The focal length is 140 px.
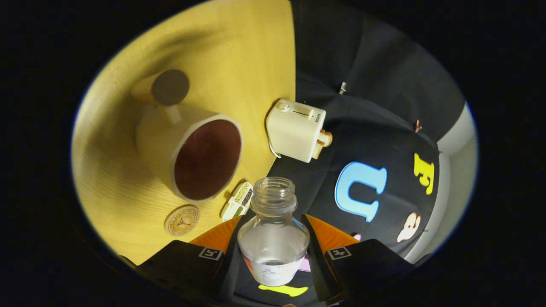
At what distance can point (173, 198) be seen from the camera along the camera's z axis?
168 millimetres

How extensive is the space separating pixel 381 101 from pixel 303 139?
0.845 m

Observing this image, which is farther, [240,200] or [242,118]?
[240,200]

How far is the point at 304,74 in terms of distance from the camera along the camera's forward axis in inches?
31.23

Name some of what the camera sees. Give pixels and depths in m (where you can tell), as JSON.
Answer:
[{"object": "yellow wooden table", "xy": [239, 55]}, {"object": "round cork coaster", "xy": [182, 220], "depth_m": 0.184}, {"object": "cream cup", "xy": [200, 157]}, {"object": "cream toaster", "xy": [296, 130], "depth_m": 0.360}, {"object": "small patterned box", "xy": [238, 200], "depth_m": 0.343}]

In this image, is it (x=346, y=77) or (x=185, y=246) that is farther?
(x=346, y=77)

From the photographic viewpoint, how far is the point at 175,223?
0.546 feet

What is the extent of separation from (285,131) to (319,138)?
118 mm

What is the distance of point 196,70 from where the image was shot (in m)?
0.129

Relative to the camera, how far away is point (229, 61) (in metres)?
0.174

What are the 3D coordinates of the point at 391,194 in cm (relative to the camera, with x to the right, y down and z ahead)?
(62.8, 22.3, 54.5)

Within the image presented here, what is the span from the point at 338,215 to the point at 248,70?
0.685 metres

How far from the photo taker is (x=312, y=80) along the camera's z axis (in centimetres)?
81.0

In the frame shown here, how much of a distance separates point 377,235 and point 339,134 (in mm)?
690

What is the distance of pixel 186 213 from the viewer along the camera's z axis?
196 millimetres

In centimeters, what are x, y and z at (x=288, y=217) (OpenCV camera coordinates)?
(0.8, 4.8, 9.3)

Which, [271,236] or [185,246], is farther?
[271,236]

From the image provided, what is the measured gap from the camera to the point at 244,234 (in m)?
0.092
